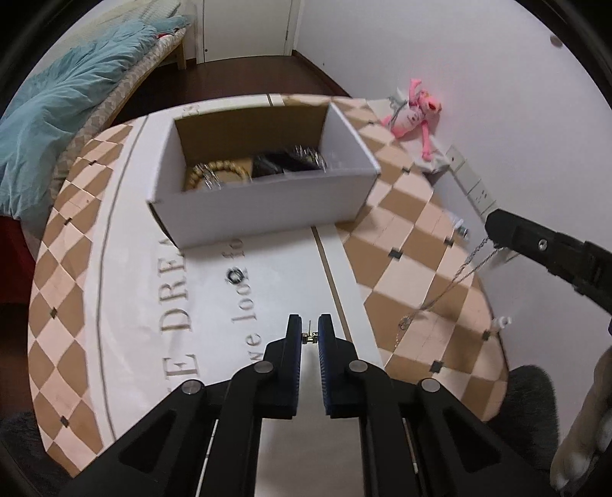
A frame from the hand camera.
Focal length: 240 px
Q: Let me know the depth of the spot at pixel (332, 76). I need it in cm.
A: Approx. 125.2 centimeters
Q: Taking 200 centimeters as the threshold, is the spot at pixel (410, 73) beyond it from the camera?
A: No
Q: Using depth, how far is the spot at pixel (232, 69) from the spot at pixel (332, 76) (cm)?
A: Approx. 84.0 centimeters
Q: How far is the spot at pixel (474, 172) away from the spot at pixel (260, 242) (cm)?
A: Approx. 76.7 centimeters
Q: Pick the nearer of the spot at pixel (202, 185) and the spot at pixel (183, 88).
A: The spot at pixel (202, 185)
Q: Which of the two, the spot at pixel (232, 69) or the spot at pixel (260, 242), is further from the camera?
A: The spot at pixel (232, 69)
Q: Depth estimate for the spot at pixel (474, 172), please. I need it in cm.
A: Approx. 59.9 centimeters
